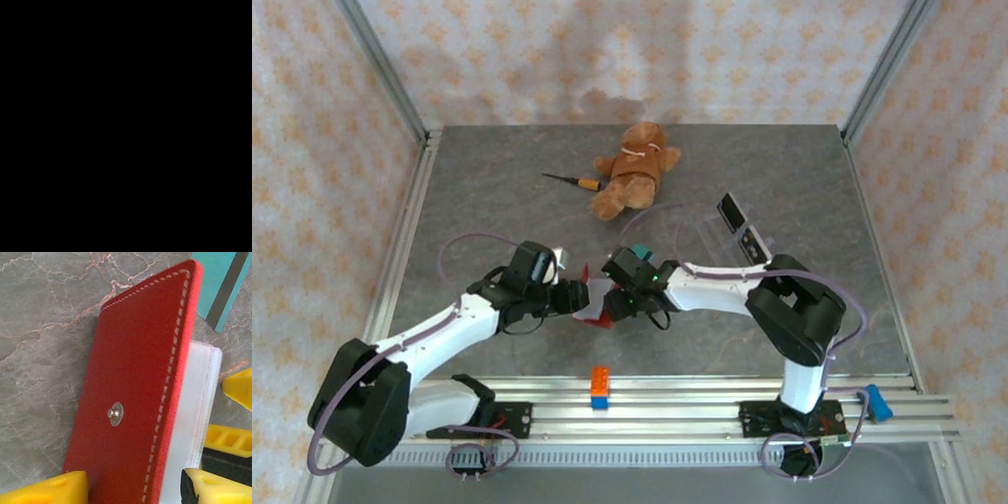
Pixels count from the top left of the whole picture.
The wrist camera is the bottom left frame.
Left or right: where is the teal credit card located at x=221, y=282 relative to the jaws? Right, no doubt.
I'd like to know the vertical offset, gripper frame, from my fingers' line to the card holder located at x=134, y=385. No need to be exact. 0.03 metres up in the tool frame.
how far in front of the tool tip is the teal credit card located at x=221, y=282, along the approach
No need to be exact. 0.14 metres forward.
